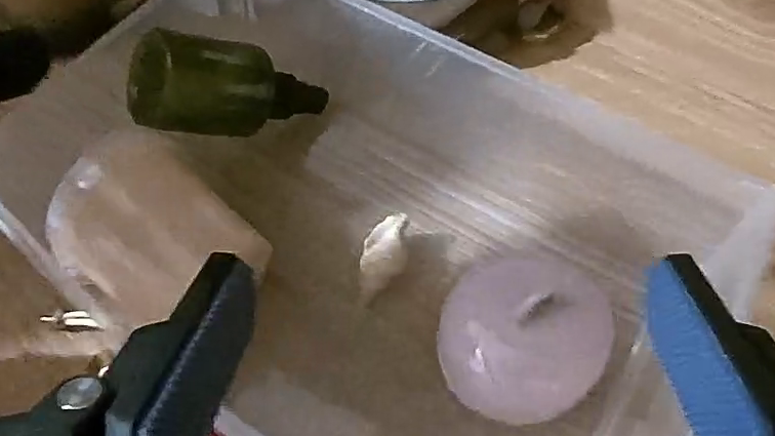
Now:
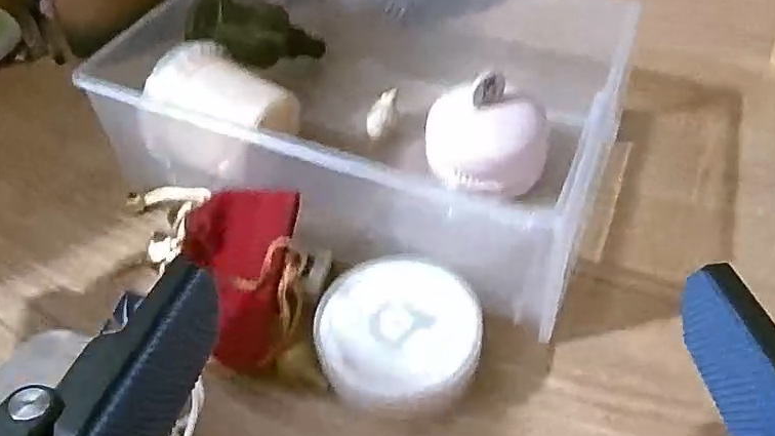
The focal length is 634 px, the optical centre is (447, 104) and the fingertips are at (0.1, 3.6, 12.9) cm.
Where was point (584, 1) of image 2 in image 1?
[691, 167]
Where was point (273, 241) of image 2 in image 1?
out of view
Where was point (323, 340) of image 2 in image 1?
out of view
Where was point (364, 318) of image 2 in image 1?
out of view
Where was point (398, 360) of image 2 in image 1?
out of view
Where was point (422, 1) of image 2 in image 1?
[464, 90]
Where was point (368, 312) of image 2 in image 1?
out of view
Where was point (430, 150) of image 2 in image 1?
[440, 354]
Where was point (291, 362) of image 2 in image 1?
out of view
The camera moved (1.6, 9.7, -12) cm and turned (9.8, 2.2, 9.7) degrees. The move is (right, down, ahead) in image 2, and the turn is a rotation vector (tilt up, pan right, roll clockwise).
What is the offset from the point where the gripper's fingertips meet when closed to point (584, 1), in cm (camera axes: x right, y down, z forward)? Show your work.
Match in image 1: (691, 167)
Lens distortion: small
Corrected for the turn = (691, 167) rotated by (-9.8, -2.2, -9.7) degrees = (686, 236)
Shift in y = 236 − 1 = 235 px
Pixels from centre = 236 − 104 = 132 px
Depth = (focal length × move down − pixels from centre × move ahead) / shift = (634 × 9.7 − 132 × (-12)) / 235 = (6149.8 − (-1584)) / 235 = 7733.8 / 235 = 32.9 cm
Right of the camera ≈ 7.3 cm
Down from the camera ≈ -5.5 cm
Offset = (right, down, depth) − fingertips = (7.3, -5.5, 32.9) − (0.1, 3.6, 12.9) = (7.2, -9.1, 20.0) cm
Is that point where the fingertips would close? no
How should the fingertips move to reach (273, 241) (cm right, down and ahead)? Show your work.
Match in image 1: out of view, so can't triangulate
Depth by eye ≈ 24.2 cm
Right of the camera ≈ -6.9 cm
Down from the camera ≈ 5.4 cm
Offset = (right, down, depth) − fingertips = (-6.9, 5.4, 24.2) − (0.1, 3.6, 12.9) = (-7.0, 1.8, 11.3) cm
Is that point where the fingertips would close? no
